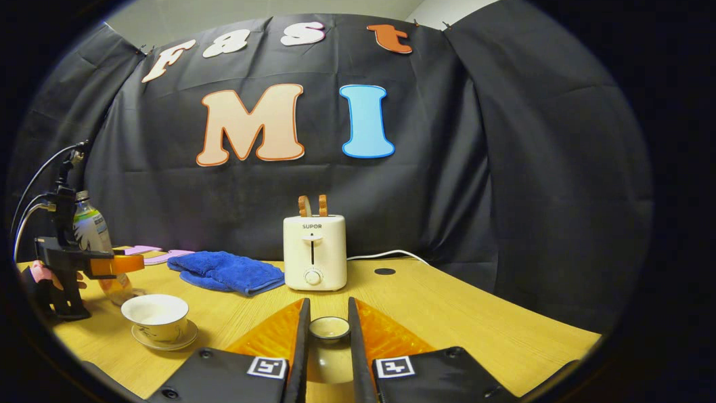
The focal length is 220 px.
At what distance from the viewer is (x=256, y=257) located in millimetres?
687

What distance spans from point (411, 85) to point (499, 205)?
58.4 cm

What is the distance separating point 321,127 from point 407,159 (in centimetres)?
30.7

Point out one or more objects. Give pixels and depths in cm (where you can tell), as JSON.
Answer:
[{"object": "open white teacup", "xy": [155, 316]}, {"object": "blue cloth", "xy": [226, 269], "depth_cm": 41.6}, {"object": "teacup lid", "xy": [329, 328], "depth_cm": 11.8}, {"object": "cream toaster", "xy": [314, 252], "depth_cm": 41.5}, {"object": "bottle", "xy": [89, 231]}, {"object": "wooden table", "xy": [472, 323], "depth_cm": 25.7}]

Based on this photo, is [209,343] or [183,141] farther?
[183,141]

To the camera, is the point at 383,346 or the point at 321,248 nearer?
the point at 383,346

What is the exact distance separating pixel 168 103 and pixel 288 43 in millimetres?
606

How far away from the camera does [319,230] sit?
0.416 metres

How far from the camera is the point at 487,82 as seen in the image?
602 millimetres

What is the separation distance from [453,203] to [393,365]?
700 millimetres

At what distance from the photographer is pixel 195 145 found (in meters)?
0.612

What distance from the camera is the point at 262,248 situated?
68.6 centimetres

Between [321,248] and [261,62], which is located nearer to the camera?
[321,248]

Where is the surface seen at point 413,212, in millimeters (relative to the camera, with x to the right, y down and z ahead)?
(185, 39, 697)

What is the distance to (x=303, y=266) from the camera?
0.417 m

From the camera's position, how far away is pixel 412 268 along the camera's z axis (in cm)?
60.4

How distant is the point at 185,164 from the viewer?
0.615 meters

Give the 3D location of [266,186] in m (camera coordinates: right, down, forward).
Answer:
(-0.299, -0.057, 0.665)
